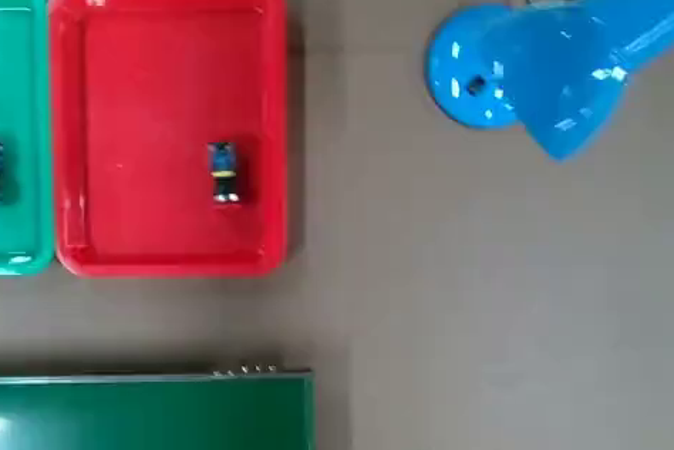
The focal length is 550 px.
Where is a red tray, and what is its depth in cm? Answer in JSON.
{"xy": [169, 64], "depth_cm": 63.6}
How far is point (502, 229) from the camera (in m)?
0.649
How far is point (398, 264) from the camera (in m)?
0.653
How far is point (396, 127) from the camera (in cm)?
64.2
